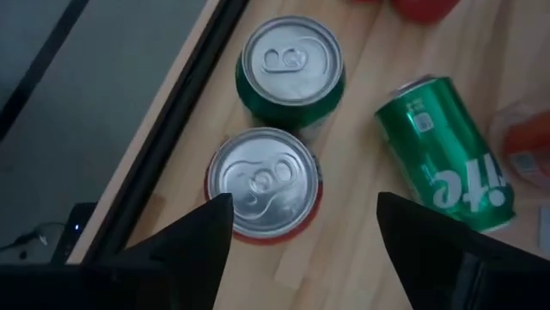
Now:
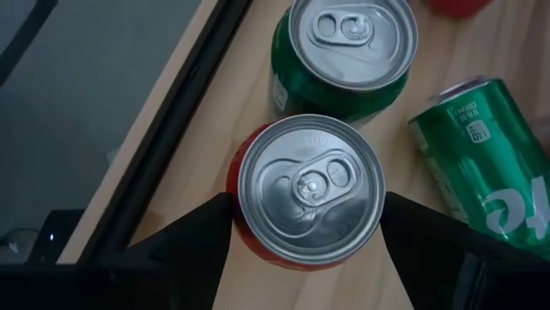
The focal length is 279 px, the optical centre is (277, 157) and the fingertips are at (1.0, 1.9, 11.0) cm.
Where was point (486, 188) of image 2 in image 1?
[435, 170]
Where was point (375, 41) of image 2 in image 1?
[310, 65]
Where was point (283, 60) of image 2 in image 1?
[242, 87]
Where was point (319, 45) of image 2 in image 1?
[267, 73]
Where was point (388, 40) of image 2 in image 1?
[322, 62]
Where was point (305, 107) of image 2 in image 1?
[264, 119]
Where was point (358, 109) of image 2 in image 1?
[303, 118]
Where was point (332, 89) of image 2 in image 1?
[279, 106]
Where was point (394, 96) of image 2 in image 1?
[334, 103]
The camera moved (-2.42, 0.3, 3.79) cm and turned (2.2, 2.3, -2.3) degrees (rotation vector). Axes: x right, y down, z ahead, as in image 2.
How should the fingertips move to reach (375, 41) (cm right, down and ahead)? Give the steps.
Match in image 1: (310, 65)
Lens distortion: small
Corrected for the turn = (310, 65) rotated by (-2.2, -2.3, 2.3) degrees = (302, 78)
Shift in x = 302 - 375 = -73 px
Pixels from centre = 302 - 277 = 25 px
Depth = (focal length * move right - pixels from centre * move ahead) / shift = (279 * (-2.42) - 25 * 3.79) / (-73) = (-675.18 - 94.75) / (-73) = -769.93 / (-73) = 10.5 cm
Right of the camera = (x - centre x) * depth / focal length = (375 - 277) * 10.5 / 279 = 3.7 cm
Down from the camera = (y - centre y) * depth / focal length = (41 - 157) * 10.5 / 279 = -4.4 cm
From the fingertips = (right, down, depth) - fingertips = (3.7, -4.4, 10.5) - (1.0, 1.9, 11.0) = (2.7, -6.3, -0.5) cm
If I closed now, would that point be between the fingertips? no
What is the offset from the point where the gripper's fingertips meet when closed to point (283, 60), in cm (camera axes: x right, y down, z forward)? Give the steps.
Match in image 1: (242, 87)
Lens distortion: small
Corrected for the turn = (242, 87) rotated by (-2.2, -2.3, 2.3) degrees = (234, 96)
Shift in x = 234 - 283 = -49 px
Pixels from centre = 234 - 277 = -43 px
Depth = (focal length * move right - pixels from centre * move ahead) / shift = (279 * (-2.42) - (-43) * 3.79) / (-49) = (-675.18 - (-162.97)) / (-49) = -512.21 / (-49) = 10.5 cm
Right of the camera = (x - centre x) * depth / focal length = (283 - 277) * 10.5 / 279 = 0.2 cm
Down from the camera = (y - centre y) * depth / focal length = (60 - 157) * 10.5 / 279 = -3.7 cm
From the fingertips = (right, down, depth) - fingertips = (0.2, -3.7, 10.5) - (1.0, 1.9, 11.0) = (-0.8, -5.6, -0.5) cm
If I closed now, would that point be between the fingertips? no
